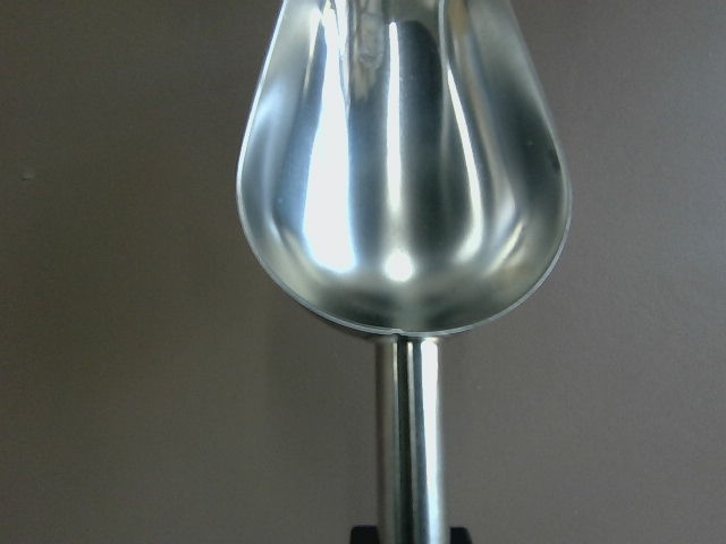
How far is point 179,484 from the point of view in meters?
0.250

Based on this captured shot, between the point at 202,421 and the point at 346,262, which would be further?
the point at 202,421

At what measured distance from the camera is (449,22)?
6.10 inches

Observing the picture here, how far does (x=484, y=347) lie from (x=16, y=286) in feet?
0.736

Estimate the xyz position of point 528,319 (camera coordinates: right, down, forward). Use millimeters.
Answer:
(78, 23, 251)

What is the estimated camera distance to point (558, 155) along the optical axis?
0.168 meters

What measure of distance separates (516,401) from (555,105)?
14.3cm

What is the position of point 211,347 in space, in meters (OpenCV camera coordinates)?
(-0.073, 0.037, 0.250)

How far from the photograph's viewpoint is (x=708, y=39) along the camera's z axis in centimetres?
25.1

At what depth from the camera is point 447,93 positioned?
14.9cm

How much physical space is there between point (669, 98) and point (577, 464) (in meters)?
0.181

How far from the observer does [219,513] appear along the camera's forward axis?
25.0 centimetres

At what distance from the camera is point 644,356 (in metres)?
0.252

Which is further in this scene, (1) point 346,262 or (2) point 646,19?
(2) point 646,19

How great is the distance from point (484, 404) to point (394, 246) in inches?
5.65

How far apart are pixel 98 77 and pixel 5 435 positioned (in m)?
0.176

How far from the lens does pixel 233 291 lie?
24.9cm

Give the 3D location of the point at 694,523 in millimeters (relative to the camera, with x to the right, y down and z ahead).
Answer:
(160, 123, 253)

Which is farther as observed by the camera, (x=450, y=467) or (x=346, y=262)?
(x=450, y=467)

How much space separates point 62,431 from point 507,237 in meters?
0.228

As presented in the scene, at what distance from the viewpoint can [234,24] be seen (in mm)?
248
